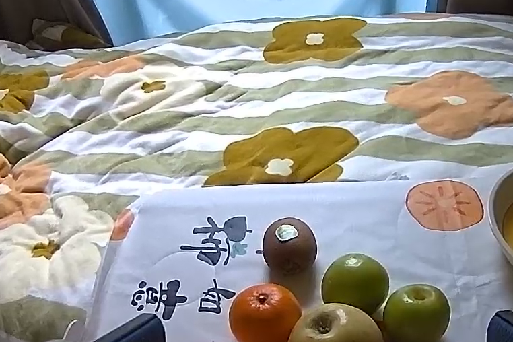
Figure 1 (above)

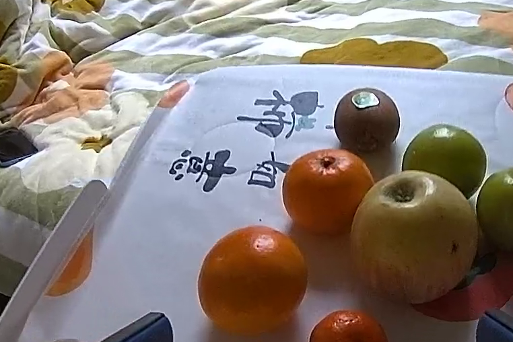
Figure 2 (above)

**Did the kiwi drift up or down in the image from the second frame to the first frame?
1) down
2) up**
1

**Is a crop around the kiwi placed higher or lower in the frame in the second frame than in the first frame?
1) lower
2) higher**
2

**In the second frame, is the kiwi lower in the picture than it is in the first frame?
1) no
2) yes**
1

